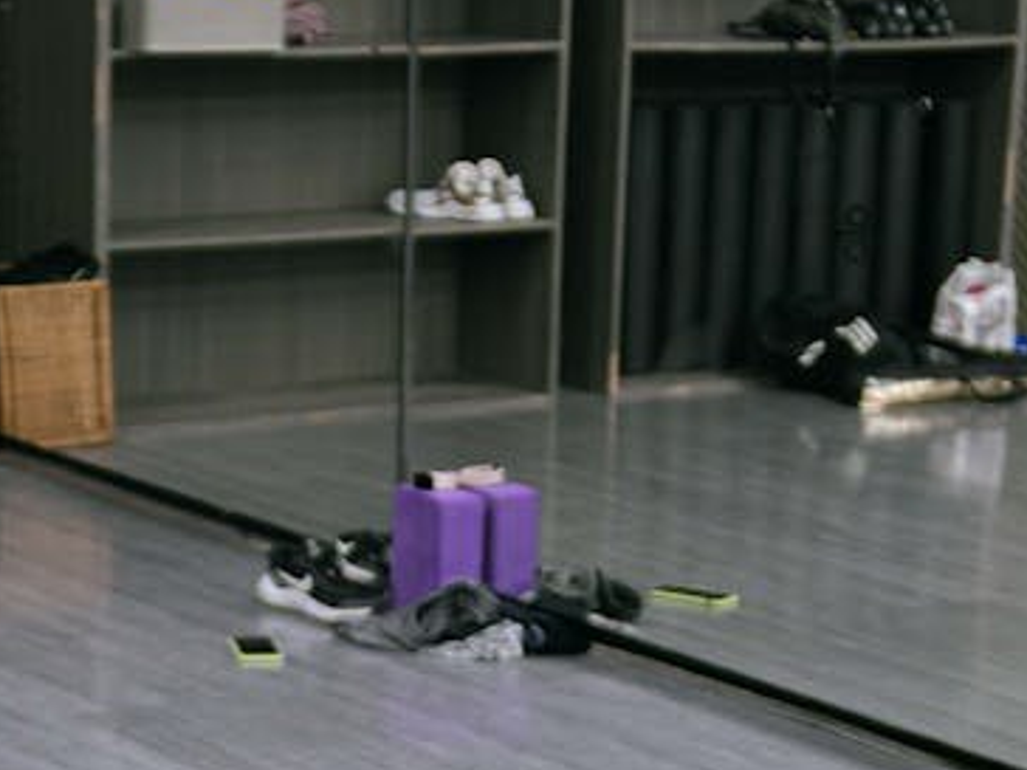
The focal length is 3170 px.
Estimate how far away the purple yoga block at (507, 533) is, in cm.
569.1
